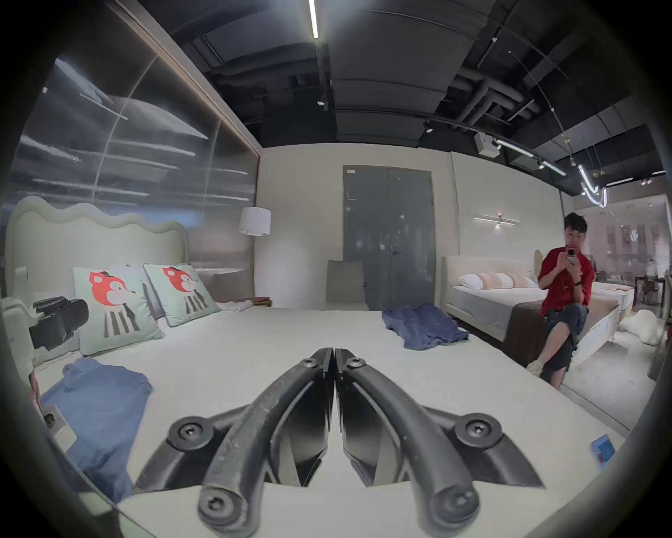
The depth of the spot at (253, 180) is 2.78 m.
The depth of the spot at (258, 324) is 0.94 m.
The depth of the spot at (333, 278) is 1.95 m.
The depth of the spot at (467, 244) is 2.72 m.
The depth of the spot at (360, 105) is 1.92 m.
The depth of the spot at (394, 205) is 2.80 m.
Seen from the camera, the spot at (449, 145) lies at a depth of 2.69 m.
